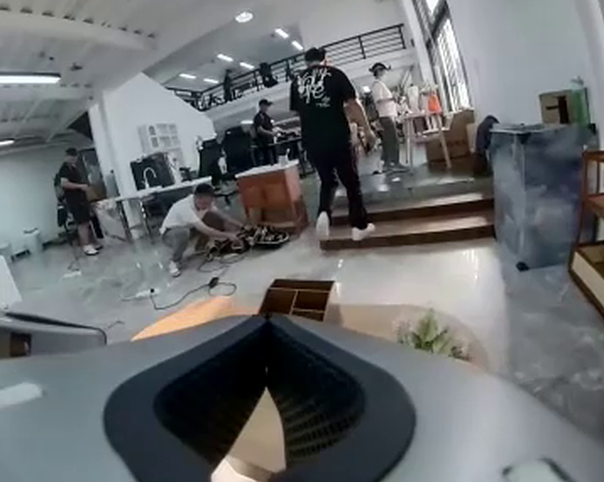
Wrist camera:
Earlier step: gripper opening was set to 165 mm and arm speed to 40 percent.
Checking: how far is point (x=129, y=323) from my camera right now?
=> 158 cm
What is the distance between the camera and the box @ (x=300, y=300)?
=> 70 cm
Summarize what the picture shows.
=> The picture shows a gripper's view of a busy indoor workspace with several people, tables, cables and steps.
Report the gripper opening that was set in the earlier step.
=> 165 mm
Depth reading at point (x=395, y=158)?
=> 323 cm
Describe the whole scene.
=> A bright, open indoor workspace has a shiny floor, wooden steps and an upper level with a dark railing. Several people are standing, walking or crouching among tables and equipment. In the foreground are a dark gripper, a divided wooden organizer and a green plant on a light wooden surface.
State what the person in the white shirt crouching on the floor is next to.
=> The crouching person is next to a wooden cabinet and a pile of dark cables.
